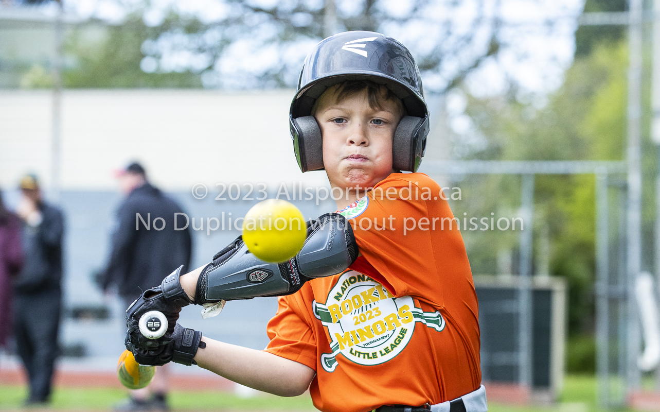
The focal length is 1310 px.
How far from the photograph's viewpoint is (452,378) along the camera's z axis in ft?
13.2

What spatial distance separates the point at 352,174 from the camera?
4344 millimetres

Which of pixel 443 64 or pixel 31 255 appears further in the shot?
pixel 443 64

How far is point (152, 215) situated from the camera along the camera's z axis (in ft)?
44.4

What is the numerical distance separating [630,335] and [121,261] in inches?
267

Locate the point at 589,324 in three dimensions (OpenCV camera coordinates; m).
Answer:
(8.91, 4.07, 45.09)

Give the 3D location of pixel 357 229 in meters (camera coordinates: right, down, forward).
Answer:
(0.08, 0.07, 3.69)

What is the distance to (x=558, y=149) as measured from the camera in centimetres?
2698

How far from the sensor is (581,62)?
20719mm

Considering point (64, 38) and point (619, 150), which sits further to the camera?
point (619, 150)

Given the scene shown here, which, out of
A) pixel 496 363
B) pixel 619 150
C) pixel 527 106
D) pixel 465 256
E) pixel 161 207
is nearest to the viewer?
pixel 465 256

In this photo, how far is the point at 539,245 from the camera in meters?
32.1

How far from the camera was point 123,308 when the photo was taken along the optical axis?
16.7 metres

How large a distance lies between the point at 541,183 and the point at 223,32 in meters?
19.1

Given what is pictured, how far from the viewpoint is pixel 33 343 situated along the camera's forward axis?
15.2 meters

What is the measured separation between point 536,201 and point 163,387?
26698 mm

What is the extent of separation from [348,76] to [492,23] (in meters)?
14.0

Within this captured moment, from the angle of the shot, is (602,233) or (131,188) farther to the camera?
(602,233)

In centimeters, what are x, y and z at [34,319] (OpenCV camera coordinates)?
(-341, 131, 1520)

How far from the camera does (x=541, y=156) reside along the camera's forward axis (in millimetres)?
27250

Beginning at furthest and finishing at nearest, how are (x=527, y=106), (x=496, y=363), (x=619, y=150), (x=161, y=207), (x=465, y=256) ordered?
(x=619, y=150)
(x=527, y=106)
(x=496, y=363)
(x=161, y=207)
(x=465, y=256)

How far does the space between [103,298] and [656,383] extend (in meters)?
7.36

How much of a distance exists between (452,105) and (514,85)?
2651 mm
